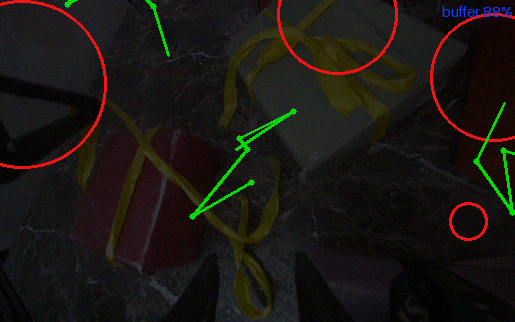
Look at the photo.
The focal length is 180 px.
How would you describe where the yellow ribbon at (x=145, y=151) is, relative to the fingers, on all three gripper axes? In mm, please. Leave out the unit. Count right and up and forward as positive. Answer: (-109, 16, 96)
